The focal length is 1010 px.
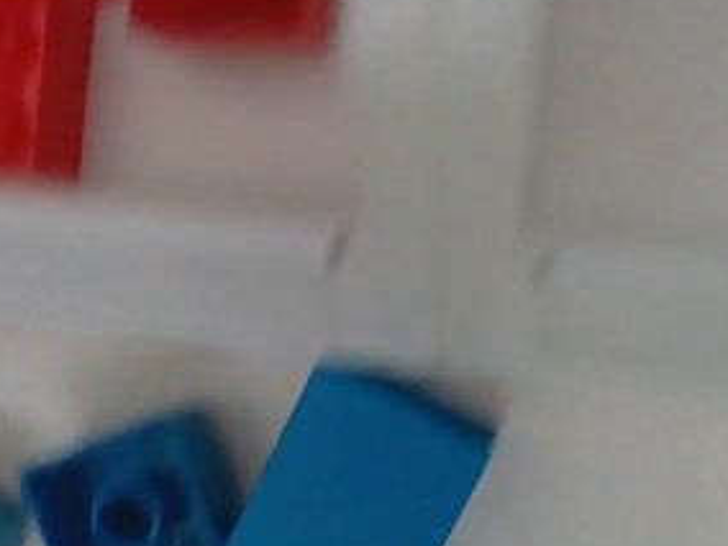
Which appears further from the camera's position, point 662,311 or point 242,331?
point 242,331

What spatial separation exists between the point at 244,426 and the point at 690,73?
0.346 feet

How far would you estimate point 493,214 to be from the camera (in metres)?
0.129

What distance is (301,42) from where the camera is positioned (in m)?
0.179

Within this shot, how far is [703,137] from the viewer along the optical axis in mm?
181

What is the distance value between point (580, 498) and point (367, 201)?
83 millimetres

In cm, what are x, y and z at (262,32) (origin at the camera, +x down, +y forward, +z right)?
(-4.1, 17.3, -1.7)

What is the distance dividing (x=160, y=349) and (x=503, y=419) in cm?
6.9

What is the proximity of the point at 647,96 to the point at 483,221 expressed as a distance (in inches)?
2.66

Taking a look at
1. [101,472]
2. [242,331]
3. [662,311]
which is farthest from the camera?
[101,472]

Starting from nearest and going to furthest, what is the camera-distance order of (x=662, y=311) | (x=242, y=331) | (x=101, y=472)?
(x=662, y=311), (x=242, y=331), (x=101, y=472)

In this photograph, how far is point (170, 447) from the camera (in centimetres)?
17.8

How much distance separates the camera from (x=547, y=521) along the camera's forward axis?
0.611ft

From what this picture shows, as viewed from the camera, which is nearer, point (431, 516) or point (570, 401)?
point (431, 516)

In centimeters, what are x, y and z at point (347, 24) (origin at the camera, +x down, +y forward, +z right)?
(-2.8, 11.6, -0.2)

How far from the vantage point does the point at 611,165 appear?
7.24 inches

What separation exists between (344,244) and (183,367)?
0.211ft

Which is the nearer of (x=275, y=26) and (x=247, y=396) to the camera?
(x=275, y=26)

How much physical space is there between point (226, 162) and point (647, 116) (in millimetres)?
79

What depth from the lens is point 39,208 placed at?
157 mm

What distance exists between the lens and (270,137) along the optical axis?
195mm

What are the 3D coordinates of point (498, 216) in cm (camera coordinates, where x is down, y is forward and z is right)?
(-0.7, 13.0, 1.7)

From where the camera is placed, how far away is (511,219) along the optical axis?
0.130 meters
